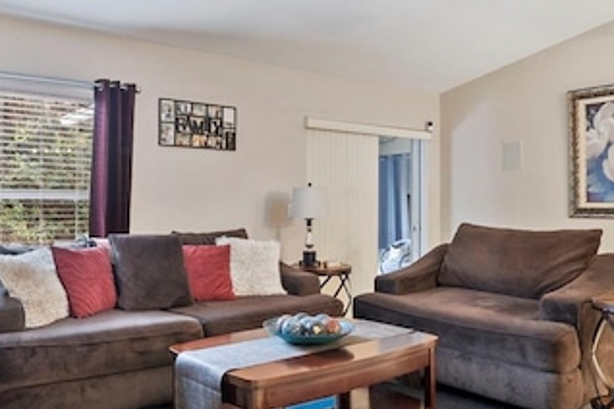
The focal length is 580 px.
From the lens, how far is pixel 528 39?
207 inches

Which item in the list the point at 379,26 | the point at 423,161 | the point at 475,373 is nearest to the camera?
the point at 475,373

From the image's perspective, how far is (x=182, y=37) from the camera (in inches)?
162

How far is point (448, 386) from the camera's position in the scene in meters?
3.60

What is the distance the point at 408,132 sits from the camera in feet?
19.8

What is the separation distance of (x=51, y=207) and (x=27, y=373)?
1.52 m

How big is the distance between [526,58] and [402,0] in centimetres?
203

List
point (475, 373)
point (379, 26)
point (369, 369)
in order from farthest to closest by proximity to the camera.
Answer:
point (379, 26)
point (475, 373)
point (369, 369)

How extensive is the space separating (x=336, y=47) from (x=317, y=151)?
0.96 metres

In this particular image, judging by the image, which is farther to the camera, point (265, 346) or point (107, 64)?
point (107, 64)

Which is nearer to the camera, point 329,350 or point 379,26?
point 329,350

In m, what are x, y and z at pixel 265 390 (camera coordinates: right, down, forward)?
(-0.16, 0.67, 2.05)

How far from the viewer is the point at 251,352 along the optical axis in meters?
2.42

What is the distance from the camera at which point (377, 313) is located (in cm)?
395

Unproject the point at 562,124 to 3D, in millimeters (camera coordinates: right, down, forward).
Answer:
(2212, -704, 5472)

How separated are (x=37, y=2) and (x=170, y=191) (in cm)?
158

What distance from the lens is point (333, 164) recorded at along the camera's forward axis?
542 centimetres

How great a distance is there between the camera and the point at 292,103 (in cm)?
508

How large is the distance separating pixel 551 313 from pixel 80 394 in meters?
2.44

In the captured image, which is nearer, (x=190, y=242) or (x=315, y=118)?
(x=190, y=242)

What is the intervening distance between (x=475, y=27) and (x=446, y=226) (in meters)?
2.19

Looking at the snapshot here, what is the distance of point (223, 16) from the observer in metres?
3.89

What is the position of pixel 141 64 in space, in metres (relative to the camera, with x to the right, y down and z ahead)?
(-1.21, -1.02, 4.08)
